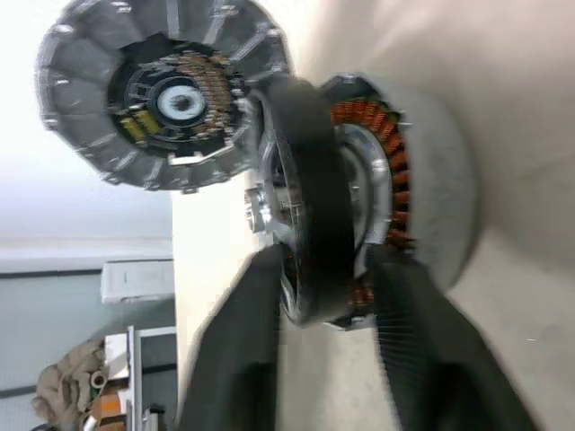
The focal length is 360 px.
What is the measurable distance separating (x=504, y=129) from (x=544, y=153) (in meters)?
0.01

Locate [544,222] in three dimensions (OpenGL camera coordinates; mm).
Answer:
(64, -1, -88)

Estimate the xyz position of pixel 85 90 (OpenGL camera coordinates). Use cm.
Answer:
(-7.3, 4.7, -12.8)

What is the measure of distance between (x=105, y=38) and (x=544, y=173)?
0.449 feet

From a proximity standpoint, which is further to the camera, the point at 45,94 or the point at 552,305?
the point at 45,94

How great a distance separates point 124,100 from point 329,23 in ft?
0.34

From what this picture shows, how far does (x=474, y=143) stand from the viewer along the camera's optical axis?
105 millimetres

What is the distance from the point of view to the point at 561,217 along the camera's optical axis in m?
0.09

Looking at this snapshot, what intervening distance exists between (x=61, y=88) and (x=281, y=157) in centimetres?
9.3

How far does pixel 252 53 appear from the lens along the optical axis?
132 millimetres

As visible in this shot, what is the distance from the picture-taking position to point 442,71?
11.5 centimetres

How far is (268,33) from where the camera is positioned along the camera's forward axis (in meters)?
0.12

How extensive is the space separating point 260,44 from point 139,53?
43 mm

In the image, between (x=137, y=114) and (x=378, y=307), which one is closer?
(x=378, y=307)

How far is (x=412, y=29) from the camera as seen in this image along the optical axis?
0.13 metres

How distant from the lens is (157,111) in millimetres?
145

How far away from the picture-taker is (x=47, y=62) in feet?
0.38

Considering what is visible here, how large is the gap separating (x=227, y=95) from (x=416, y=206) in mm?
92

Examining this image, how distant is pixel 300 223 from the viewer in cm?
8.2

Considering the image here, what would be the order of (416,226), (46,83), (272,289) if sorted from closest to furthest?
1. (272,289)
2. (416,226)
3. (46,83)

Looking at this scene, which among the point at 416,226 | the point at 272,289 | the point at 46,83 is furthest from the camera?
the point at 46,83

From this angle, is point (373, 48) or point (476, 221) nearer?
point (476, 221)

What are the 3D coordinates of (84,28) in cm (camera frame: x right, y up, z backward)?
(-6.4, 6.1, -11.2)
